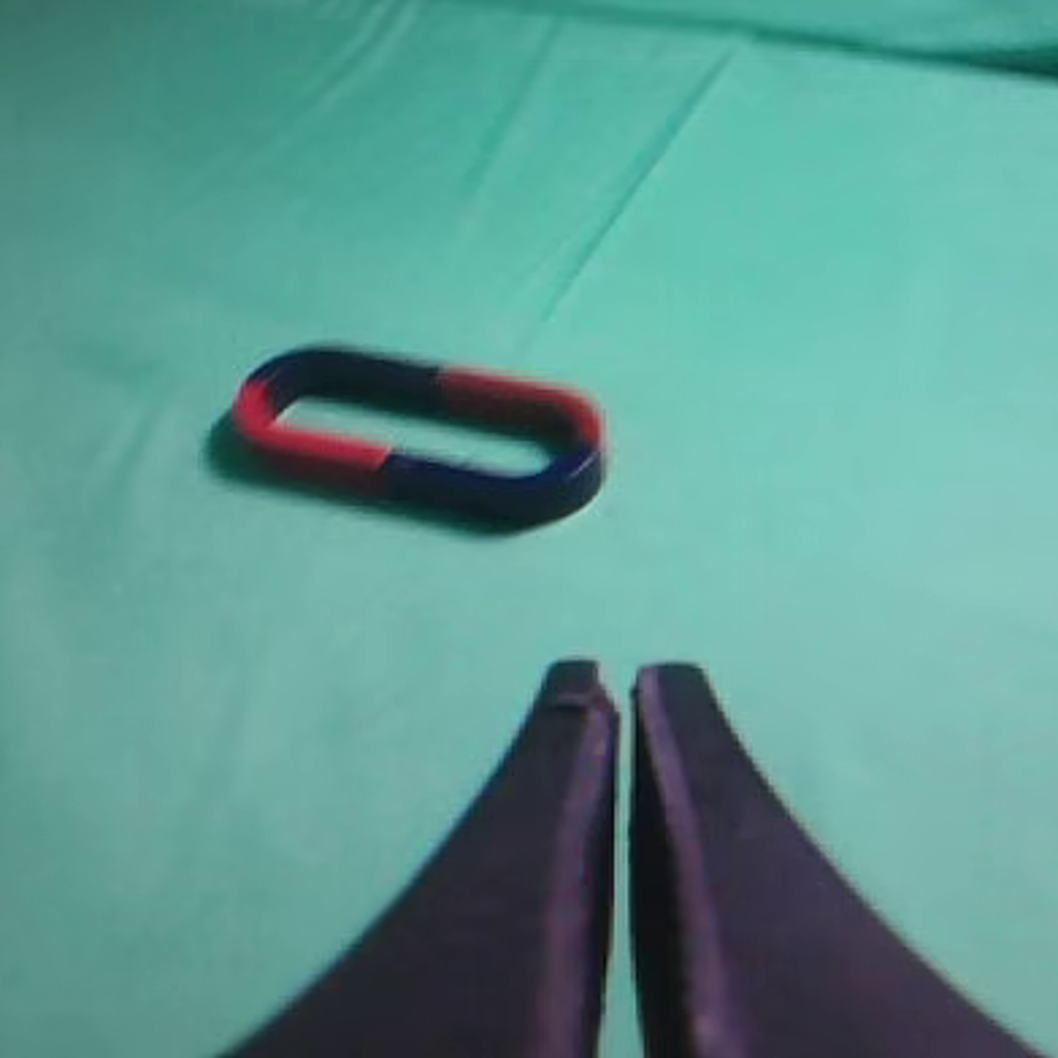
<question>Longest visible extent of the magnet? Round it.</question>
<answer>Approx. 16 cm</answer>
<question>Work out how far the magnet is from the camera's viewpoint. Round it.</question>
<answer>Approx. 51 cm</answer>
